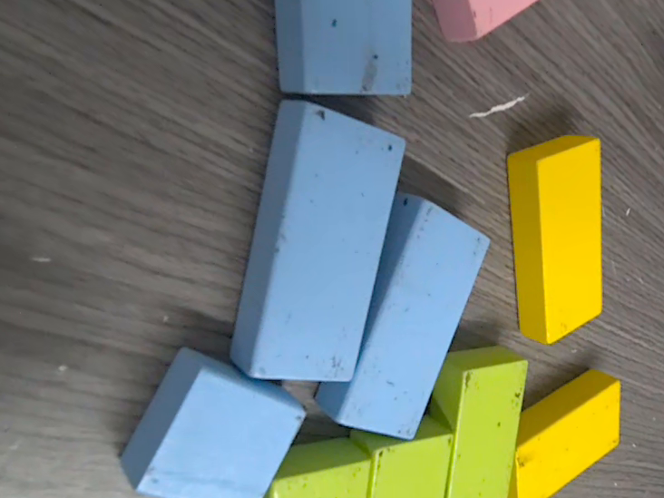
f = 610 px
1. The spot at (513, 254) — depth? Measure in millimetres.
About 202 millimetres
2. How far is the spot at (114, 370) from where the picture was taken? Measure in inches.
About 5.7 inches
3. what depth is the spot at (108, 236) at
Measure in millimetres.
About 140 millimetres
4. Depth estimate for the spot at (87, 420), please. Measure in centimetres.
About 14.3 centimetres
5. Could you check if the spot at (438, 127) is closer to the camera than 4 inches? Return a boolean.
False
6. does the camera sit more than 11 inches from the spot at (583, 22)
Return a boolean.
False
